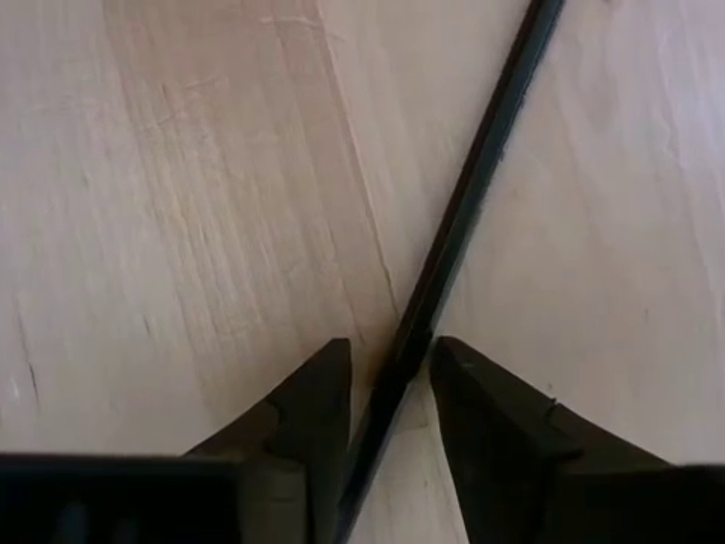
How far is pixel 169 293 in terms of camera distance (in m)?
0.099

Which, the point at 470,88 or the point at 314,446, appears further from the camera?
the point at 470,88

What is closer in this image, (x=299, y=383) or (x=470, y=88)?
(x=299, y=383)

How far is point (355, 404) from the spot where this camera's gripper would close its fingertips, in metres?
0.013

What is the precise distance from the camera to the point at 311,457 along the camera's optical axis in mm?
61

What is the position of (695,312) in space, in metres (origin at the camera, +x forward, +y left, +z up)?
(0.103, -0.069, -0.008)

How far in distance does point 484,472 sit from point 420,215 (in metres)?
0.050

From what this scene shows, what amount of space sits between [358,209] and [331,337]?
0.089 ft

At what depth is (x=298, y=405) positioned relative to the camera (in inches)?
2.81

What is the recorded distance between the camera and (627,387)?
103 millimetres

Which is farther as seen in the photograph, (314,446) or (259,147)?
(259,147)

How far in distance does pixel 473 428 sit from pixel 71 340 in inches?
3.19

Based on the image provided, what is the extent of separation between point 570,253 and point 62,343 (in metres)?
0.106

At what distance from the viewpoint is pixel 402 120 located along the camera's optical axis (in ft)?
0.329

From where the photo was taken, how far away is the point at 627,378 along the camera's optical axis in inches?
4.05

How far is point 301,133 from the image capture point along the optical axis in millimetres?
99

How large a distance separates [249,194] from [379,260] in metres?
0.030

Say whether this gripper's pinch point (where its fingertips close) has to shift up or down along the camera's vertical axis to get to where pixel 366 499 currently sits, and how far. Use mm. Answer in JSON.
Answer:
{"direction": "down", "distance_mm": 28}

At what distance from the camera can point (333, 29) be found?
99 mm

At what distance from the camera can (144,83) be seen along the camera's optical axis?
3.81 inches

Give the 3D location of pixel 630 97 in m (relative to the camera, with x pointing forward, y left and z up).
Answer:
(0.101, -0.055, 0.036)

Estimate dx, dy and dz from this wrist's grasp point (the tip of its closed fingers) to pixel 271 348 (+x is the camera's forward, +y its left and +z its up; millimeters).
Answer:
(-9, 26, 4)

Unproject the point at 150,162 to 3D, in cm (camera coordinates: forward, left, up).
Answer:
(9.8, 4.3, 2.2)

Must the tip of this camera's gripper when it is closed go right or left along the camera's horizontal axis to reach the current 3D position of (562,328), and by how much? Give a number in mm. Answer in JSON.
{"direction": "right", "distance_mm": 34}

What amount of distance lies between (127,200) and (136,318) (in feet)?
0.079
